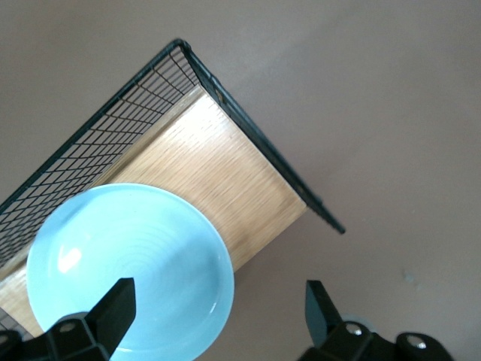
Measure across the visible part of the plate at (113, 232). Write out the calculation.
True size ≈ 18.1 cm
Edge pixels: (27, 272), (232, 272)
Size in pixels = 232 − 27 = 205 px
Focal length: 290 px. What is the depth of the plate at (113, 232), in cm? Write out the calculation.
Depth = focal length × true size / size in pixels = 290 × 18.1 / 205 = 25.6 cm
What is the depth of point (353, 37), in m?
0.406
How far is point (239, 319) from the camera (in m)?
0.459
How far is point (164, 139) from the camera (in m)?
0.260
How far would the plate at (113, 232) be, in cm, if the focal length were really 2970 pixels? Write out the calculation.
Depth = focal length × true size / size in pixels = 2970 × 18.1 / 205 = 262.2 cm
